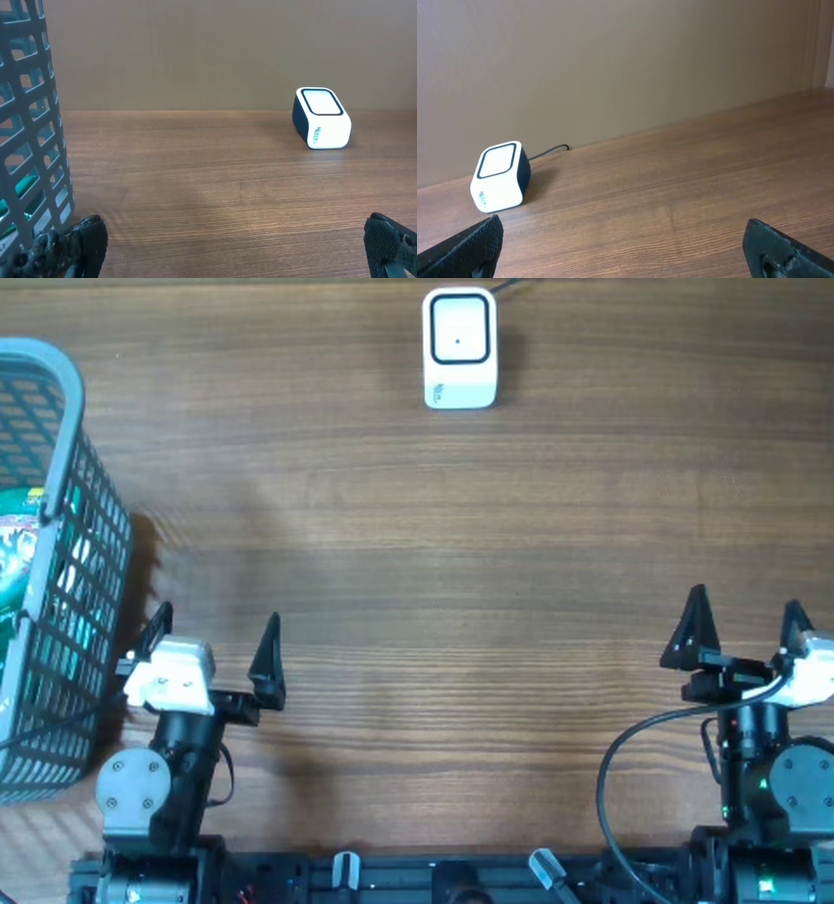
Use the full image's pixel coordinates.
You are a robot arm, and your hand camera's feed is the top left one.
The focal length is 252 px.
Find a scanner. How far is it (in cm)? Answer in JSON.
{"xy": [322, 117], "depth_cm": 47.5}
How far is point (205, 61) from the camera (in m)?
0.564
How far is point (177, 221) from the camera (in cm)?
31.5
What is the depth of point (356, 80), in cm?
64.0
